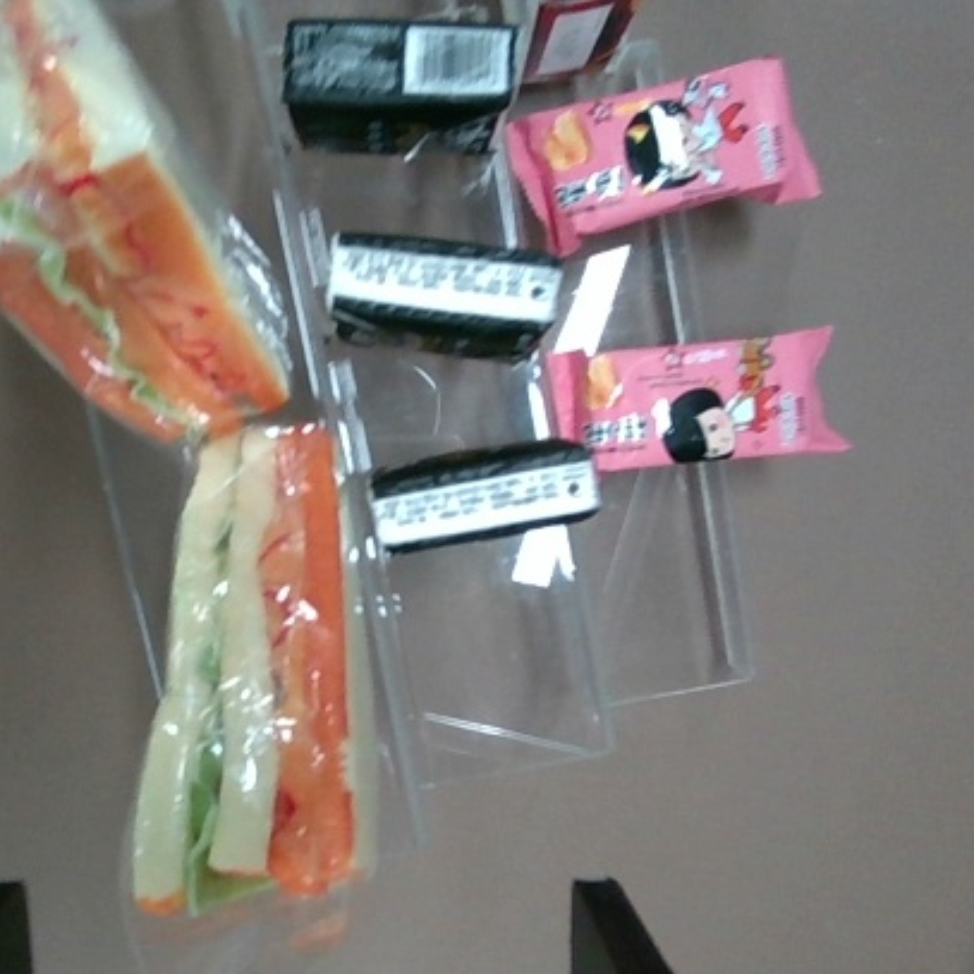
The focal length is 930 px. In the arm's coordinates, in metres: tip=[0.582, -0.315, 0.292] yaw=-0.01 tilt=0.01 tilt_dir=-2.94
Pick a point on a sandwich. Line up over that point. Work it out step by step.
Sandwich: pixel (257, 680)
Going straight down, the gripper lands at: (330, 768)
Error right in the image ~ -0.018 m
Error up in the image ~ 0.018 m
Image right, in the arm's axes = (cos(yaw), sin(yaw)) = (cos(-0.01), sin(-0.01)) = (1.000, -0.010)
Image up, in the arm's axes = (-sin(yaw), cos(yaw)) = (0.010, 1.000)
Move = error right * image right + error up * image up = -0.018 * (1.000, -0.010) + 0.018 * (0.010, 1.000) = (-0.018, 0.018) m
New position = tip + move = (0.582, -0.315) + (-0.018, 0.018) = (0.564, -0.297) m
Distance to move = sqrt((-0.018)**2 + 0.018**2) = 0.025 m
Already lined up (within 0.02 m)? 0.025 >= 0.02, so no
